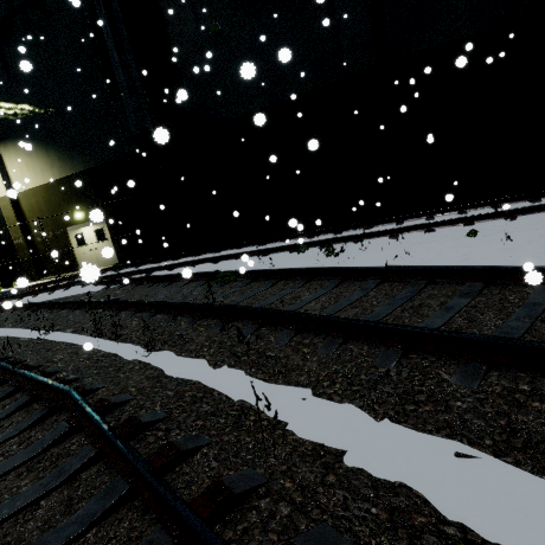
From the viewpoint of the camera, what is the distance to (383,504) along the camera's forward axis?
2293 millimetres

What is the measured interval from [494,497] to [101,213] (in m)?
4.80

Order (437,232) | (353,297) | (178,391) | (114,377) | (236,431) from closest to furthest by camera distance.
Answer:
1. (236,431)
2. (178,391)
3. (114,377)
4. (353,297)
5. (437,232)

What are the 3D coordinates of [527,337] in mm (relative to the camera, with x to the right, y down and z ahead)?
(2423, 620, 3724)

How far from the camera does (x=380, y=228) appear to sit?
11799mm

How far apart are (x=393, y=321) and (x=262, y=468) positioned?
8.78ft

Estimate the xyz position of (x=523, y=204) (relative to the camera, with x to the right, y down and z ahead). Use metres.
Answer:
(6.60, -1.79, 10.40)

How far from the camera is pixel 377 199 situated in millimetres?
13661

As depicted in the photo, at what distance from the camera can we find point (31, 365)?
19.3ft

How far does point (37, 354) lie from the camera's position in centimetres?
667

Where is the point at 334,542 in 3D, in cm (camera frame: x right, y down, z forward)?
(33, 143, 201)

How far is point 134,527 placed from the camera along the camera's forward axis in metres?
2.41

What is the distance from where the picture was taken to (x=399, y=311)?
5.04 m

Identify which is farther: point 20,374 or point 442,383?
point 20,374

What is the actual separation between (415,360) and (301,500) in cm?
186

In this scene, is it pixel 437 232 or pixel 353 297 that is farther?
pixel 437 232

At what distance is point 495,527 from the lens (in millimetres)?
2055

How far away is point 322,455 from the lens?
2821 mm

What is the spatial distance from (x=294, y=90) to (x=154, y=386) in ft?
41.9

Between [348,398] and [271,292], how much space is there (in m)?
4.00

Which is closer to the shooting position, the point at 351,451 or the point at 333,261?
the point at 351,451

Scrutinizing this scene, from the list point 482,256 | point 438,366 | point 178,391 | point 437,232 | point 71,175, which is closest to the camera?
point 438,366

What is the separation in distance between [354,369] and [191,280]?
22.6ft
